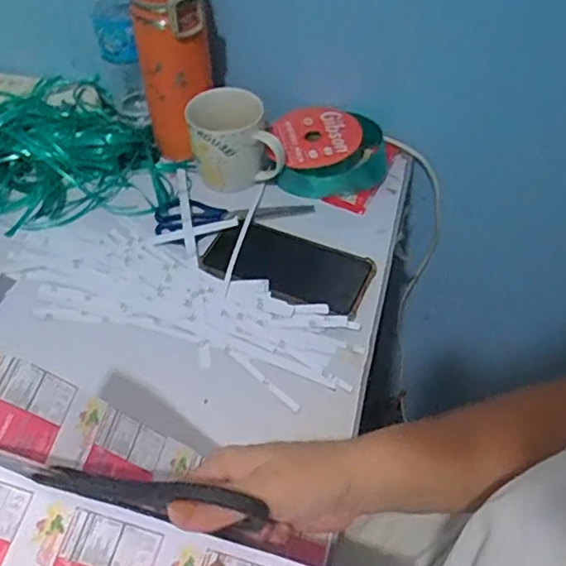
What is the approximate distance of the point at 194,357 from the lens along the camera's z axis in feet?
1.82

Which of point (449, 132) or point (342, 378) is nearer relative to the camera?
point (342, 378)

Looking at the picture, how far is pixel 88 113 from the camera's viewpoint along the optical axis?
0.75m

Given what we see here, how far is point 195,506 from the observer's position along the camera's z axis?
0.994 feet

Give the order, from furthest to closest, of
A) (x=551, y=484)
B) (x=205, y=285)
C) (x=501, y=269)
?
(x=501, y=269)
(x=205, y=285)
(x=551, y=484)

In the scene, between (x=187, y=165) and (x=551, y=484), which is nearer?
(x=551, y=484)

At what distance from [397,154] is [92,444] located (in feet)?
1.67

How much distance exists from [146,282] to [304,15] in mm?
309

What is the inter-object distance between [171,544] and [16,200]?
0.50 metres

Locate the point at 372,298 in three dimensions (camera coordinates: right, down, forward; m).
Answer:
(0.090, 0.015, 0.603)

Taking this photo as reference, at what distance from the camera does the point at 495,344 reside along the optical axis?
991 mm

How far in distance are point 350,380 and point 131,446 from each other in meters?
0.22

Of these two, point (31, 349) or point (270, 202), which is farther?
point (270, 202)

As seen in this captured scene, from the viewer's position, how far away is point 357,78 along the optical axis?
643mm

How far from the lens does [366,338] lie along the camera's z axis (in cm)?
56.9

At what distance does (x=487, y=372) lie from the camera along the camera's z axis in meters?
1.04

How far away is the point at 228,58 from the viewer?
73.6cm

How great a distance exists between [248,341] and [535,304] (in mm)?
525

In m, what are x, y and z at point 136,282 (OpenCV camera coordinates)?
(-0.147, 0.000, 0.608)

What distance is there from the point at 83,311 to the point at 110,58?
0.31 metres

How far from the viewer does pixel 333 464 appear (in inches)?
13.55

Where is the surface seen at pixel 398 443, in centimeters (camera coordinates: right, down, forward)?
(7.1, 9.9, 37.2)

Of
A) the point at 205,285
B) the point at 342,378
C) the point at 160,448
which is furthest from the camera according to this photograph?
the point at 205,285
